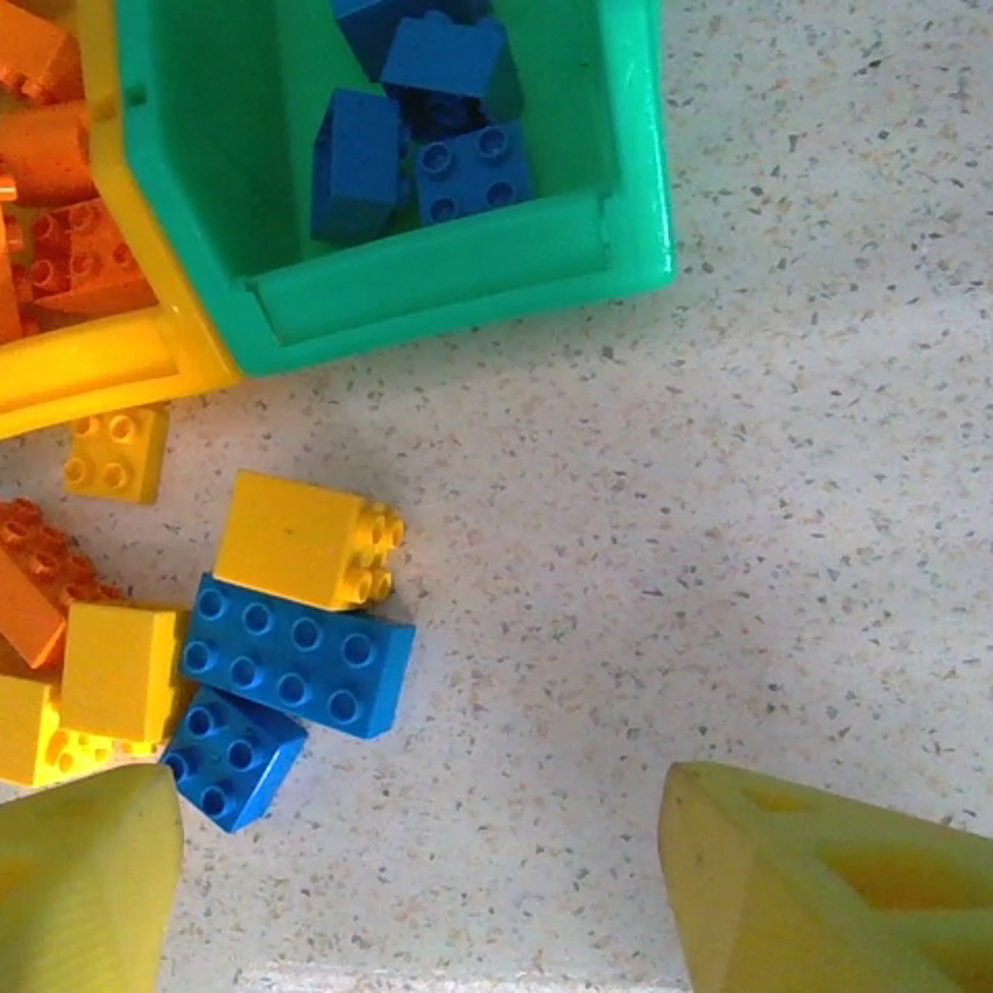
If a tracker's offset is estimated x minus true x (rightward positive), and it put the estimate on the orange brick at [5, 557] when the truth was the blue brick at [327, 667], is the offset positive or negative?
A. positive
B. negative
B

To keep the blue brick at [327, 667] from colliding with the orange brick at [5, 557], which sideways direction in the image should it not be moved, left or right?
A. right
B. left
B

